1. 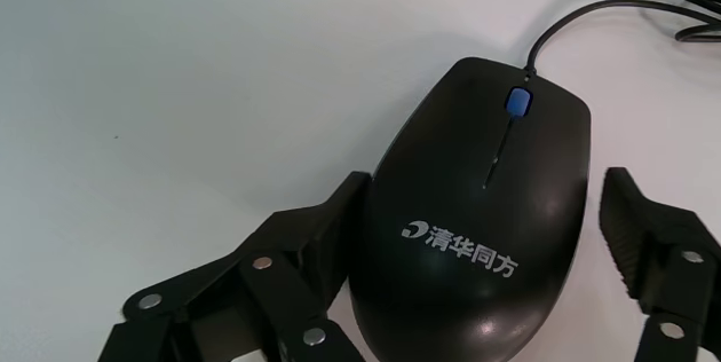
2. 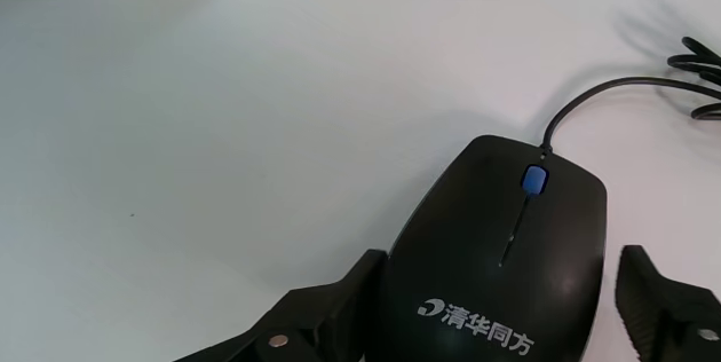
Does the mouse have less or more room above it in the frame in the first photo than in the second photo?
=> Less
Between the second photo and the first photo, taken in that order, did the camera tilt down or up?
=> Down
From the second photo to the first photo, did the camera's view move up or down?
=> Down
